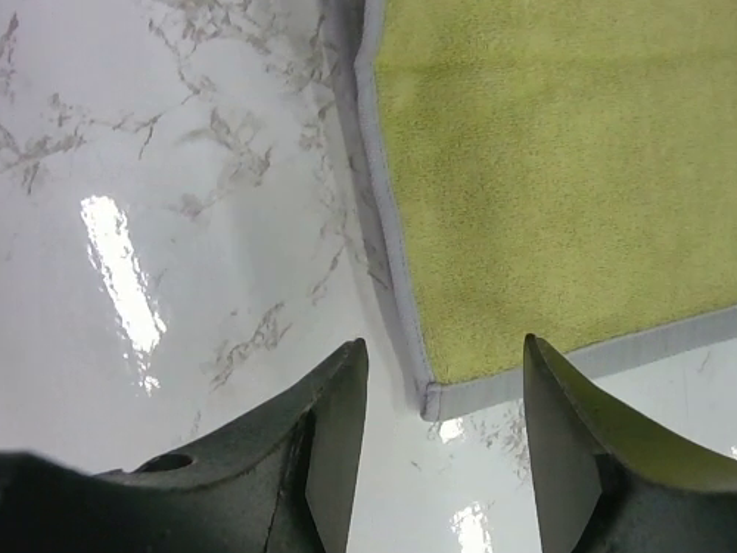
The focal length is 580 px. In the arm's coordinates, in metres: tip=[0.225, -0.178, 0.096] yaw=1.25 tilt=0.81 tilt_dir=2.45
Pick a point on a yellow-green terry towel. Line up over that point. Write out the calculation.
Yellow-green terry towel: pixel (599, 106)
Where the gripper would land: (367, 300)
Error right in the image ≈ 0.104 m
Error up in the image ≈ 0.080 m
Image right, in the arm's axes = (cos(yaw), sin(yaw)) = (cos(1.25), sin(1.25)) = (0.315, 0.949)
Image up, in the arm's axes = (-sin(yaw), cos(yaw)) = (-0.949, 0.315)
Move = error right · image right + error up · image up = 0.104 · (0.315, 0.949) + 0.080 · (-0.949, 0.315) = (-0.043, 0.124) m
Target = tip + move = (0.225, -0.178) + (-0.043, 0.124) = (0.182, -0.054) m
Distance to move = √((-0.043)² + 0.124²) = 0.131 m
Lined up before the move (within 0.02 m)? 0.131 ≥ 0.02, so no
